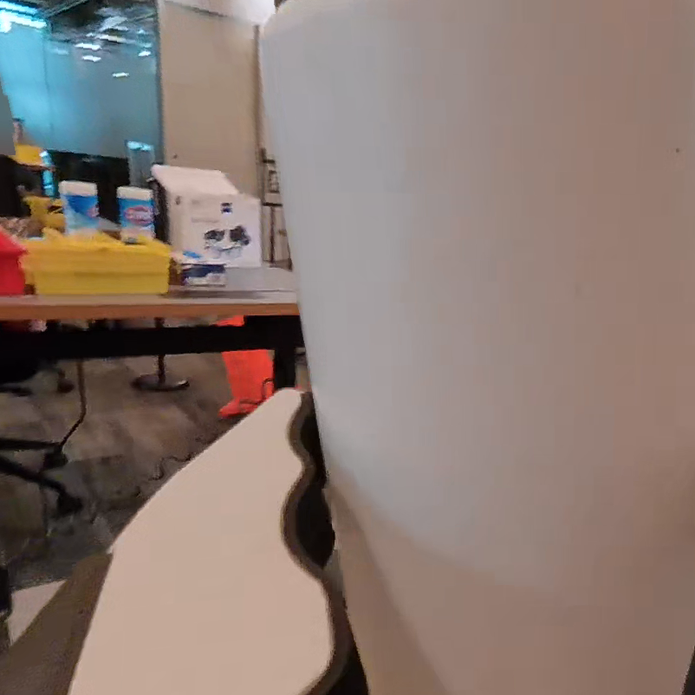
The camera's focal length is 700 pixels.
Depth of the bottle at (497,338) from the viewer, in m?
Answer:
About 0.092 metres
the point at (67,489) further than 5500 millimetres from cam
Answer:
No
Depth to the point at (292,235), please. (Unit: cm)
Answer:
About 11.2 centimetres
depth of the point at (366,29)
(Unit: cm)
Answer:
About 9.1 centimetres
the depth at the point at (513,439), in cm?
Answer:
About 9.3 centimetres
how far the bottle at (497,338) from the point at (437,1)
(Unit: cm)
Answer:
About 3.9 centimetres
